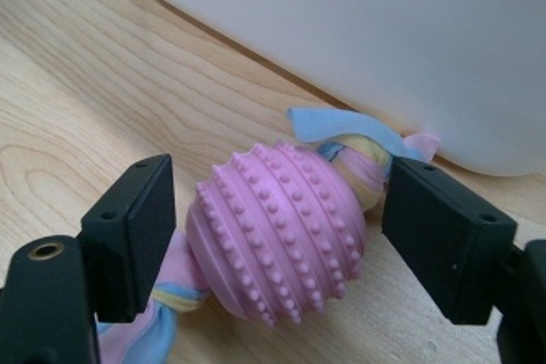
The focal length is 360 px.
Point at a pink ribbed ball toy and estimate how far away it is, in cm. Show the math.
Location: (277, 229)
Edge pixels: (233, 155), (321, 308)
Span in pixels = √((321 − 233)² + (308 − 155)²) = 177 px
Physical span ≈ 5.1 cm
Distance from the camera = focal length × physical span / span in pixels = 360 × 5.1 / 177 = 10.4 cm
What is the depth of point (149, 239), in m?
0.079
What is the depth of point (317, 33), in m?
0.141
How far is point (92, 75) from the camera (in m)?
0.190
